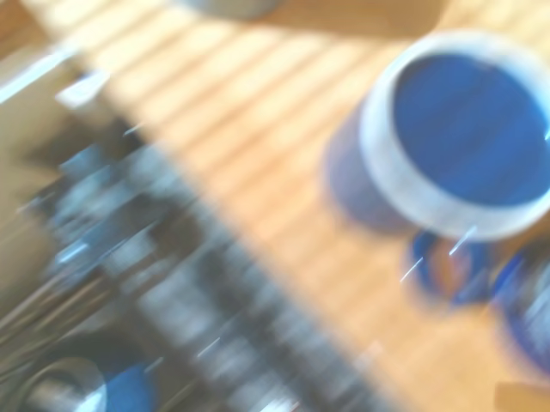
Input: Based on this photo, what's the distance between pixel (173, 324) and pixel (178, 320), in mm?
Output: 4 millimeters.
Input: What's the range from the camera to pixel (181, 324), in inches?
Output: 13.9 inches.
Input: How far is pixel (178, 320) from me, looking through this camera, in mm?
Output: 354 millimeters.
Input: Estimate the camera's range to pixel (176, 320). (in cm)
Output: 35.4 centimeters.
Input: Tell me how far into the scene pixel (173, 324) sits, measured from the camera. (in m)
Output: 0.354 meters.
